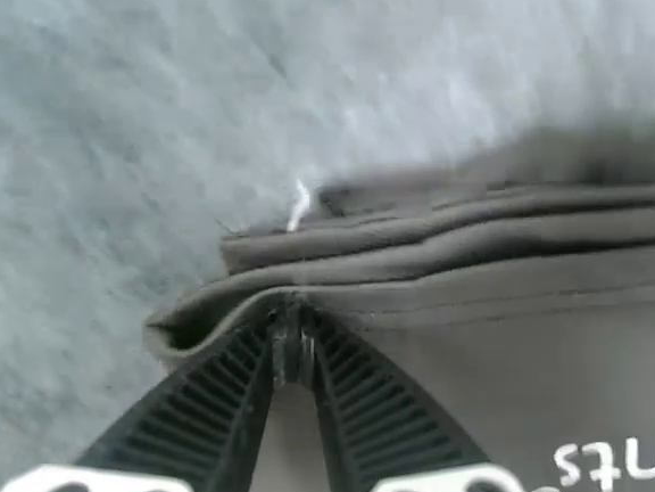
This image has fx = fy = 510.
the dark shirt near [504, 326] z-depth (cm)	13
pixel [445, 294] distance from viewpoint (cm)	13
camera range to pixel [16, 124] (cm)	12
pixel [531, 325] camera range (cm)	13
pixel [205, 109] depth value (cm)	12
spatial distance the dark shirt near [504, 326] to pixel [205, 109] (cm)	9
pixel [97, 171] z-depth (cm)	13
